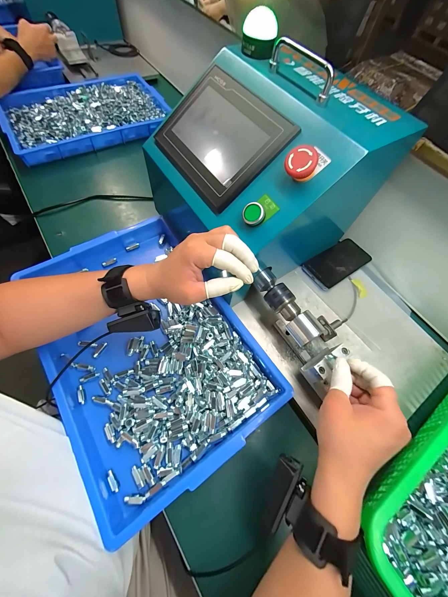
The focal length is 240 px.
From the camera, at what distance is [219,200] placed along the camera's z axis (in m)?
0.337

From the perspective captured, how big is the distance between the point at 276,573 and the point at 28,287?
433 mm

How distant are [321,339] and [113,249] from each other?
43.8cm

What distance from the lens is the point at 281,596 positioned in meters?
0.254

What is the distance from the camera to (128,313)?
34.1 centimetres

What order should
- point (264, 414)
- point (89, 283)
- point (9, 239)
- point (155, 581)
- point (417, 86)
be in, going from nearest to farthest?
point (89, 283) < point (264, 414) < point (155, 581) < point (9, 239) < point (417, 86)

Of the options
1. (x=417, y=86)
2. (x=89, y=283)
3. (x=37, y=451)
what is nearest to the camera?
(x=37, y=451)

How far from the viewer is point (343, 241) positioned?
53.5cm

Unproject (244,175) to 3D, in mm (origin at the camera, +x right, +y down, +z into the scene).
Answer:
(28, -171, 321)

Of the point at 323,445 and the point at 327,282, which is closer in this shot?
the point at 323,445

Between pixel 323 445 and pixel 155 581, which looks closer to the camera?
pixel 323 445

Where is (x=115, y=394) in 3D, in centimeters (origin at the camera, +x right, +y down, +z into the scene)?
(-16.7, 14.5, 39.2)

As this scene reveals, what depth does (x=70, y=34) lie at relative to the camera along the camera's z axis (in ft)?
2.439

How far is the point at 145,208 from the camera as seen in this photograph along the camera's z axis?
1.903 feet

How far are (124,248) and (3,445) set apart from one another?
359mm

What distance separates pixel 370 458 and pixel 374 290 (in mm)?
339

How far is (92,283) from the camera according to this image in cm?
32.3

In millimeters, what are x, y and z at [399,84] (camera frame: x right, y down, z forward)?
(1398, -1719, 1792)

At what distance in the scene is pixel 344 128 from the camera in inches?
10.99

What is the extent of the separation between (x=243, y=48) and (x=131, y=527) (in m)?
0.657

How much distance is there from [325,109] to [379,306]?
36.0cm

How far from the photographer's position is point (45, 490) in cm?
25.5
